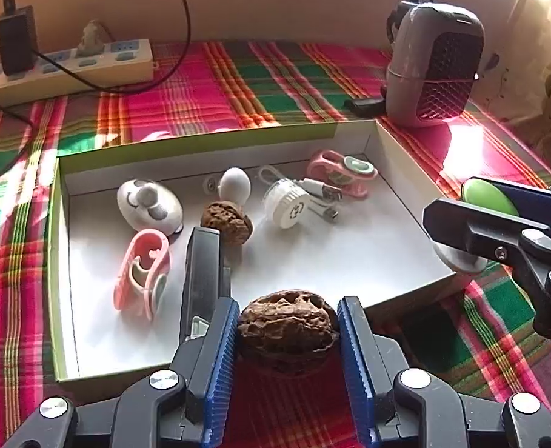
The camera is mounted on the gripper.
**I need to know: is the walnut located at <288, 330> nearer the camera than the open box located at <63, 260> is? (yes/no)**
yes

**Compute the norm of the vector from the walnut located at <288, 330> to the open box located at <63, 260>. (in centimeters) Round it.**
They're about 14 centimeters apart.

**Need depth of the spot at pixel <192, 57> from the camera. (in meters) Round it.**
Approximately 0.42 meters.

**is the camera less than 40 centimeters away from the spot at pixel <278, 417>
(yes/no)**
yes

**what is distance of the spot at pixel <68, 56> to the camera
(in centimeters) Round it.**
I'd estimate 34 centimeters.

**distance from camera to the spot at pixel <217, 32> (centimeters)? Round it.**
Depth: 46 centimeters.

